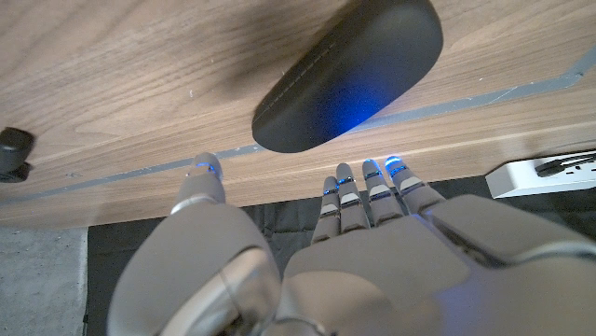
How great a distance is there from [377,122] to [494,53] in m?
0.099

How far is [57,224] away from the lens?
2.088 feet

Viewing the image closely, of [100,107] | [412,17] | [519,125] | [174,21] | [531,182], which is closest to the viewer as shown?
[412,17]

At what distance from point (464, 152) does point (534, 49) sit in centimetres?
18.5

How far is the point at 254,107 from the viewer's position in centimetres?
19.7

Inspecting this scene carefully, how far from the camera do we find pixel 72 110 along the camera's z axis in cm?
18.8

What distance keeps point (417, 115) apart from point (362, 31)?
0.147 m

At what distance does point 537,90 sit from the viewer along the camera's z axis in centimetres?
19.4

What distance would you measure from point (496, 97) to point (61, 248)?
121.4cm

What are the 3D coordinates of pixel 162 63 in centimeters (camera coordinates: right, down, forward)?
(-9.9, -7.6, 14.9)

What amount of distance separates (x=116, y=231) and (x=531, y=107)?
1.096 meters

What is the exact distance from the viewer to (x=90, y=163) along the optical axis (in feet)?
0.926

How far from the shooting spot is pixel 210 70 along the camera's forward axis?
15.6 centimetres

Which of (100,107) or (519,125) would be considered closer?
(100,107)

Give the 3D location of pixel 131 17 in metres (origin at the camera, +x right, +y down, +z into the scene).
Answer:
(-0.097, -0.086, 0.120)

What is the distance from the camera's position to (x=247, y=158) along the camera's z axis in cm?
29.1

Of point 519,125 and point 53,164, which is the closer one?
point 519,125

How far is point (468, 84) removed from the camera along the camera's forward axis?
0.184 metres

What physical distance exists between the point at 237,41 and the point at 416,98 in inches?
6.48

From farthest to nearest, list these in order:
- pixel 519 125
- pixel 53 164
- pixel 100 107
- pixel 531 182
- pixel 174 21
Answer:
pixel 531 182, pixel 53 164, pixel 519 125, pixel 100 107, pixel 174 21

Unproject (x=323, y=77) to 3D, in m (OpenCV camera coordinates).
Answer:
(0.015, -0.057, 0.129)

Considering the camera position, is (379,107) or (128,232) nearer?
(379,107)

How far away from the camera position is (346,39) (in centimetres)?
11.4
